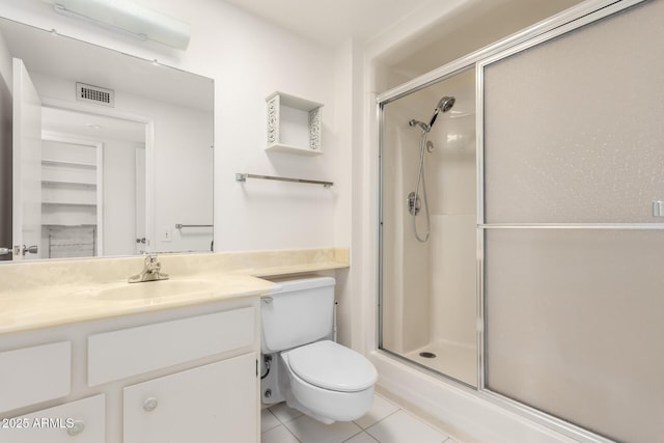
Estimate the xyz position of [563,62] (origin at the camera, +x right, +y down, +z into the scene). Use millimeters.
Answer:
(960, -657, 1251)

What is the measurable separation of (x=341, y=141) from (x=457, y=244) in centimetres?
124

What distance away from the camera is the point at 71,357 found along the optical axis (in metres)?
0.82

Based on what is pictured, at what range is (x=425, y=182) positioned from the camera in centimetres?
244

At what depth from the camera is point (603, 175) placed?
1.15 metres

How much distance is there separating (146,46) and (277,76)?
700 mm

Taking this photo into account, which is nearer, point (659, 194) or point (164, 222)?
point (659, 194)

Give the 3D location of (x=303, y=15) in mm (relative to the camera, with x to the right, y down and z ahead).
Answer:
(-169, -1225, 1792)

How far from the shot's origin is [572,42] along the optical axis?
1.23 m

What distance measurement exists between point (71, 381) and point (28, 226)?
77 centimetres

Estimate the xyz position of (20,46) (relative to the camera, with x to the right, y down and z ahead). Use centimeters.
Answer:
(-126, -71, 122)

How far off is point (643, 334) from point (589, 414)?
382 mm

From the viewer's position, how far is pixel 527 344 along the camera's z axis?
1.36 metres

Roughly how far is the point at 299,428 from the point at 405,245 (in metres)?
1.36

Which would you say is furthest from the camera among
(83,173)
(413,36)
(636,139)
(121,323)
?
(413,36)

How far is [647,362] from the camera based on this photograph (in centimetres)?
109

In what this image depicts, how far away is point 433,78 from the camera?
5.68ft

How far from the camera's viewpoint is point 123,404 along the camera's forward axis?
892 mm

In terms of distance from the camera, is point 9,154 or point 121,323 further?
point 9,154

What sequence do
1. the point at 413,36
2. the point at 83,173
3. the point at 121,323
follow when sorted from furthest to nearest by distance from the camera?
1. the point at 413,36
2. the point at 83,173
3. the point at 121,323

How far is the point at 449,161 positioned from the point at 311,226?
1.31 m

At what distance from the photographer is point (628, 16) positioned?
1.10m
